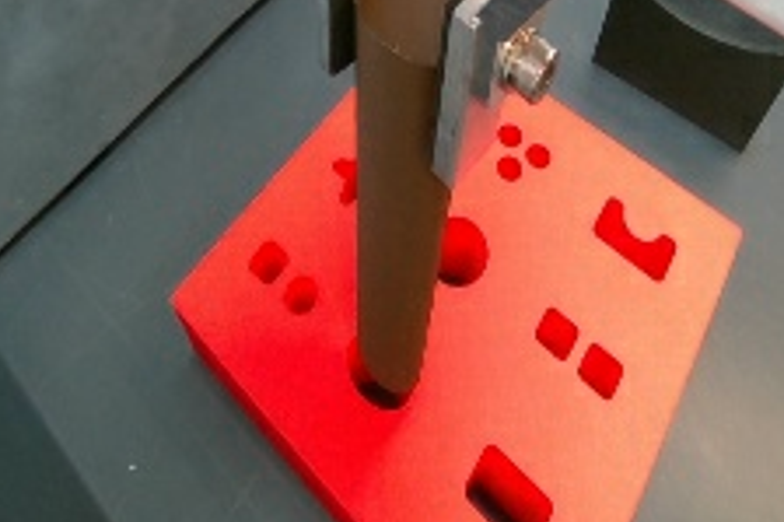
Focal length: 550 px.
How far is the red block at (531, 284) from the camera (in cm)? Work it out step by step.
Physical size ≈ 23.2 cm
Edge pixels: (338, 514), (638, 158)
Apparent size = √((638 − 338)² + (514 − 158)²) = 466 px
Depth = focal length × physical size ÷ apparent size = 550 × 23.2 ÷ 466 = 27.4 cm
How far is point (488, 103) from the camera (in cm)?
12.5
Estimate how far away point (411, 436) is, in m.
0.261
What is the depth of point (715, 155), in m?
0.394
